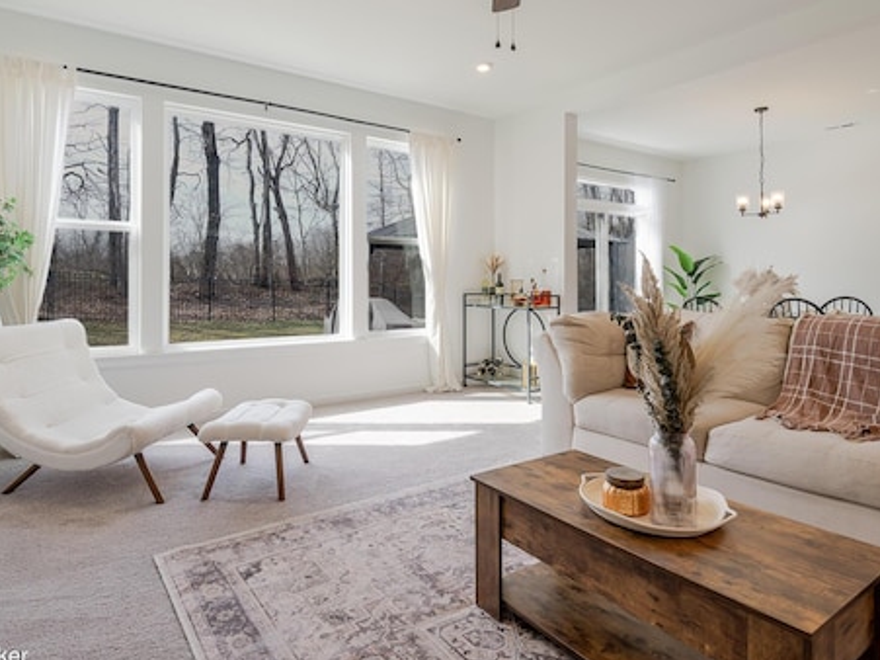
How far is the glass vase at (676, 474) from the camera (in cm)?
135.4
